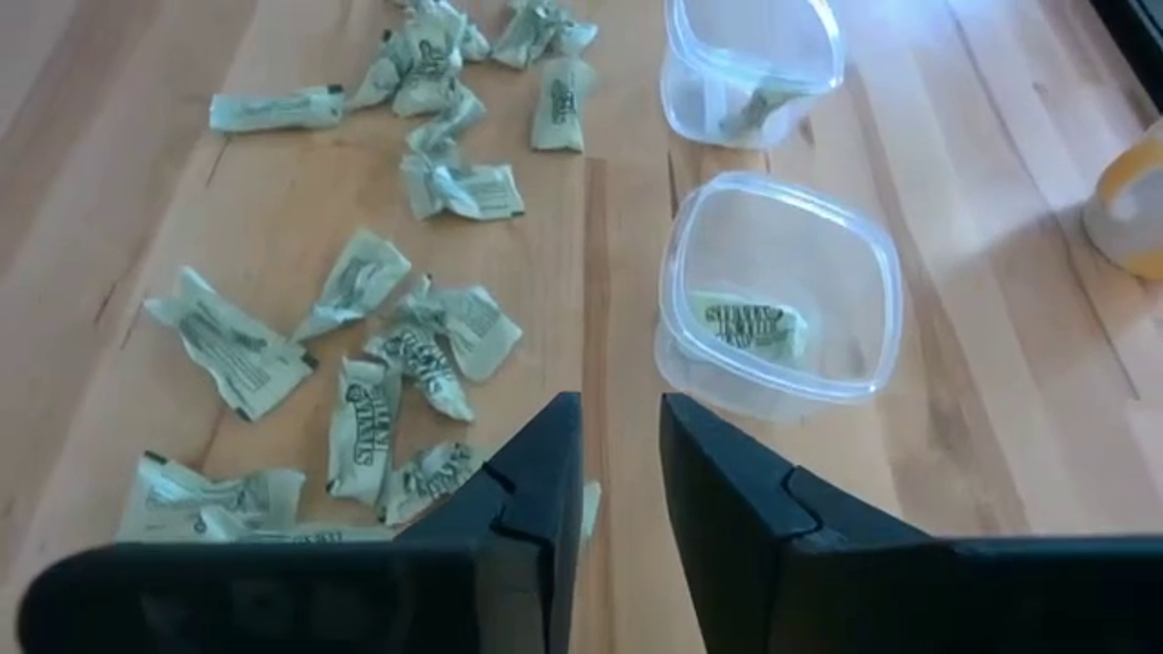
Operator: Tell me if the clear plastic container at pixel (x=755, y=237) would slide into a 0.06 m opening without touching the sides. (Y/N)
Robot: N.
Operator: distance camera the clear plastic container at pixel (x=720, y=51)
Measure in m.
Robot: About 0.267 m.
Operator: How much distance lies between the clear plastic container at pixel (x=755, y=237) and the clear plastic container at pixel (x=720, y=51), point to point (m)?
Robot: About 0.089 m.
